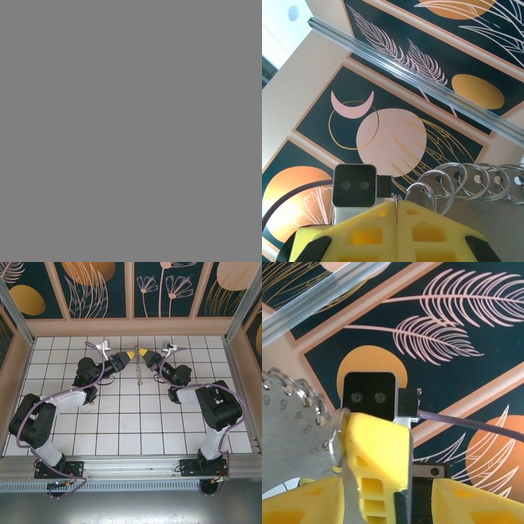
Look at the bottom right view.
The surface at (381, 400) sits 22cm from the camera.
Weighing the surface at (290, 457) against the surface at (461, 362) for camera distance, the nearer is the surface at (290, 457).
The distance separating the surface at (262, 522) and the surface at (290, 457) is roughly 5cm.
